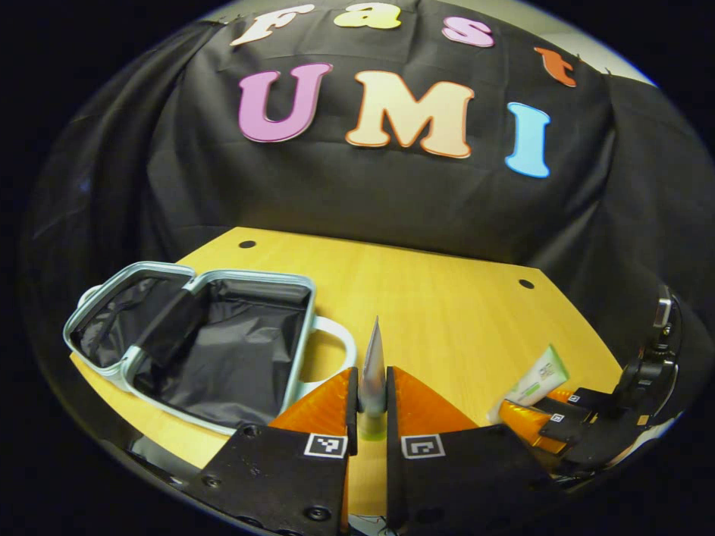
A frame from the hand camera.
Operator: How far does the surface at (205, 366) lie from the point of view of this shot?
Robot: Roughly 275mm.
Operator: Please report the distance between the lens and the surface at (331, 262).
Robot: Its depth is about 631mm.
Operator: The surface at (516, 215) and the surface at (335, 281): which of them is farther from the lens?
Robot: the surface at (516, 215)
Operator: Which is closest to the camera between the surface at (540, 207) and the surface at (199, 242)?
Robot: It's the surface at (540, 207).
